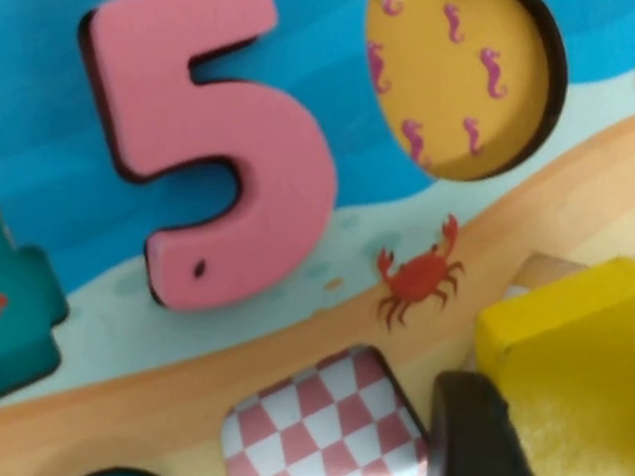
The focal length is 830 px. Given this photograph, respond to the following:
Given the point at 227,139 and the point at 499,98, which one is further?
the point at 499,98

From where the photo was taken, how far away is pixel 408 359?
12.7 centimetres

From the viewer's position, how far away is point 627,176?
13.7 centimetres

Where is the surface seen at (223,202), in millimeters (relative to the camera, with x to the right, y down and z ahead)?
(-13, -5, 113)

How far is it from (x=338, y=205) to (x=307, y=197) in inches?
0.43

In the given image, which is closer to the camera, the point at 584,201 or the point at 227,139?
the point at 227,139

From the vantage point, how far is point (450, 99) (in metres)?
0.129

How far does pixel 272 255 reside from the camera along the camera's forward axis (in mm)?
110

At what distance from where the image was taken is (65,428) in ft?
0.364

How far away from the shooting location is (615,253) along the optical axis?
0.138m

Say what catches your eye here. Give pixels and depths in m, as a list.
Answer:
- red-checkered square [322, 443]: 0.129 m

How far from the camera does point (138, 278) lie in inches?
4.39

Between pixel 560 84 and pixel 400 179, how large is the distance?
0.031 meters

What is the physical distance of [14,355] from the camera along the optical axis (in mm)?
111

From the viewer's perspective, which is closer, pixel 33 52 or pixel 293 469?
pixel 33 52

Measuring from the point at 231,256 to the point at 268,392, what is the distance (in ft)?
0.090

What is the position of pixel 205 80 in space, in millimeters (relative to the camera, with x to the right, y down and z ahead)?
(-15, -21, 111)
